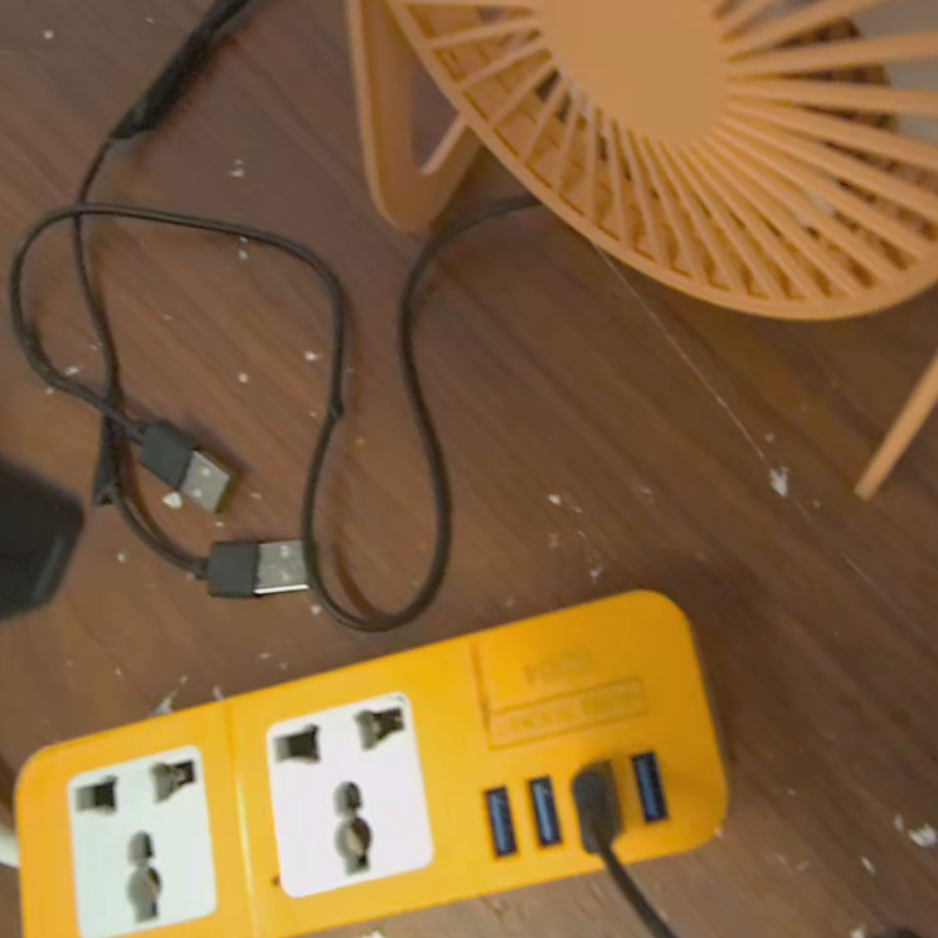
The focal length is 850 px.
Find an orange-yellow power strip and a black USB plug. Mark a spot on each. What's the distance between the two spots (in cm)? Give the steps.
Orange-yellow power strip: at (360, 793), depth: about 18.2 cm
Black USB plug: at (193, 474), depth: about 23.3 cm
Offset in the image plane: about 8.6 cm
Depth offset = 23.3 - 18.2 = 5.1 cm
Total distance = sqrt(offset in the image plane^2 + depth offset^2) = sqrt(8.6^2 + 5.1^2) = 10.0 cm
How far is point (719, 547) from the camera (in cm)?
20.2
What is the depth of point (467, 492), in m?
0.219
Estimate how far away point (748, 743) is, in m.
0.193
